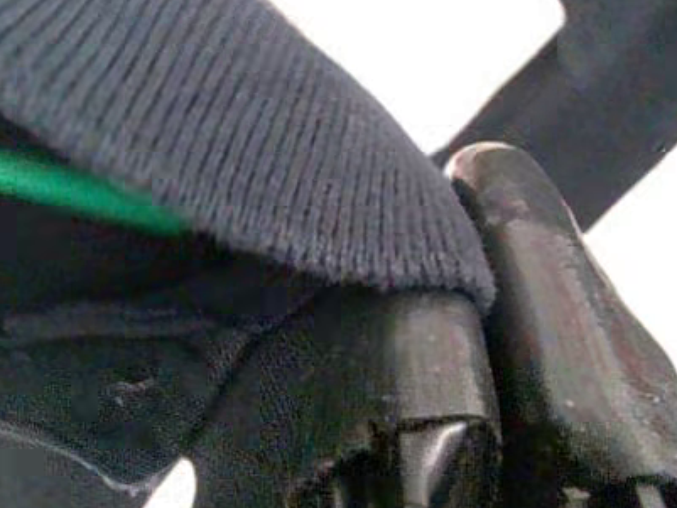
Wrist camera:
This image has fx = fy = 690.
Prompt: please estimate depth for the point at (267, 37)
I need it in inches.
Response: 2.6in

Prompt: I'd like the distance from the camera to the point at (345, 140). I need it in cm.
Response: 6.6cm

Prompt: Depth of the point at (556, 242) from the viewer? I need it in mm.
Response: 67mm

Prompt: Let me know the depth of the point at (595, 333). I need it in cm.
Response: 6.0cm

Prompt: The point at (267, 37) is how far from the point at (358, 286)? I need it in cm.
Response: 2.6cm

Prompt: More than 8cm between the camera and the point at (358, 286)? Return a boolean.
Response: false

